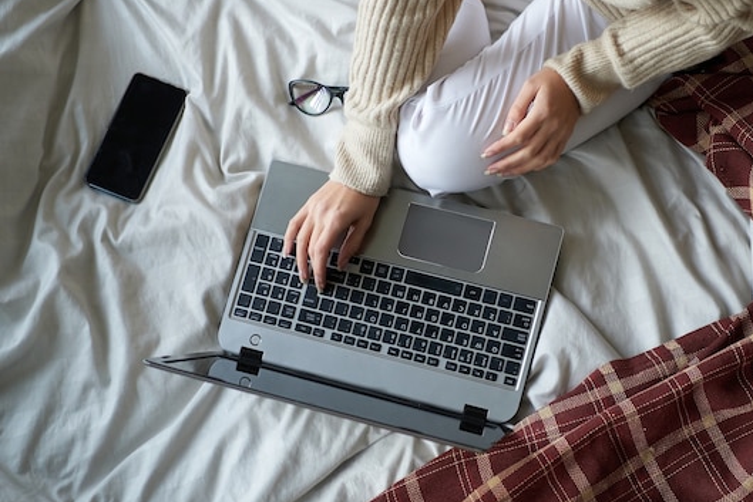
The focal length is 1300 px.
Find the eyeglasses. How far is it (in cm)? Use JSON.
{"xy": [313, 95], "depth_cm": 165.1}
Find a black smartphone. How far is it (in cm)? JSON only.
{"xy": [135, 138], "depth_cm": 162.5}
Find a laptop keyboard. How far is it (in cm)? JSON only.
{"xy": [392, 312], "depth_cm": 157.1}
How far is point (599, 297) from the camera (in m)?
1.611
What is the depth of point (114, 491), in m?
1.530
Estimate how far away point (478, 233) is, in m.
1.588
